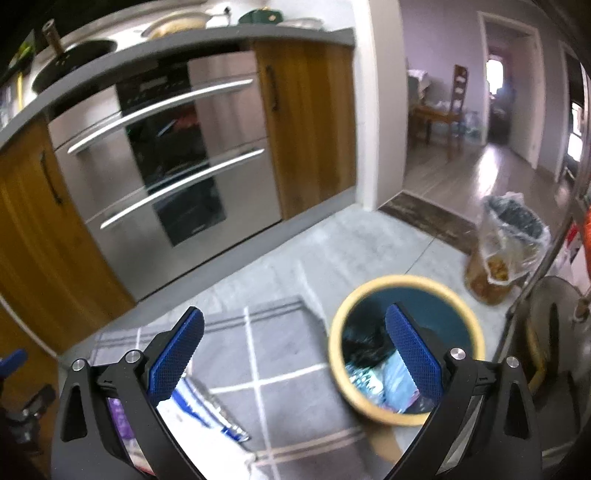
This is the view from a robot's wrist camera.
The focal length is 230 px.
spatial distance the bin seen at <366, 314> to the wrapper seen at <200, 414> - 12.6 inches
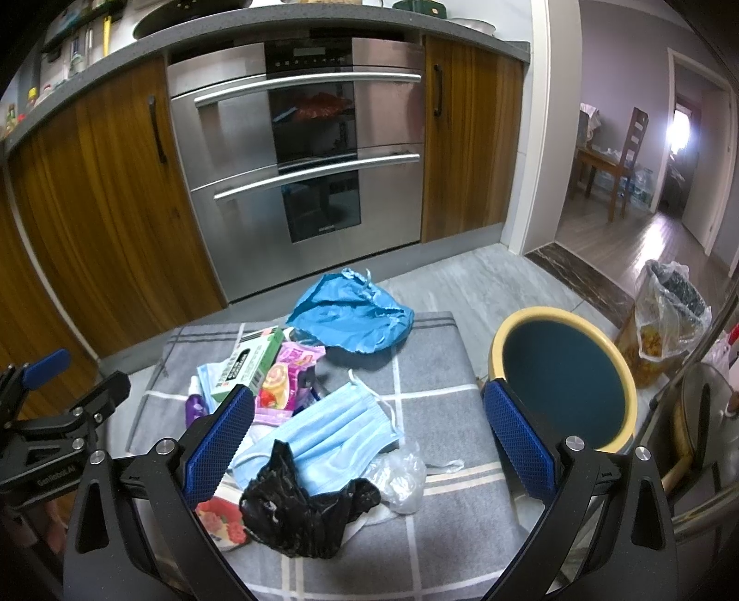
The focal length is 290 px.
spatial distance the point at <275, 397> to the grey checked mat seen at <430, 379> - 7.8 inches
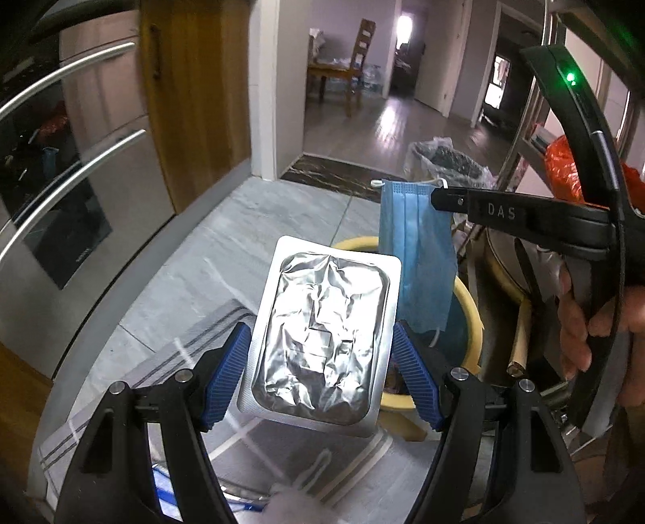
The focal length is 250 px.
spatial distance the silver foil blister pack seen at <323, 335> to the grey striped cloth seen at <161, 355> - 10.5 inches
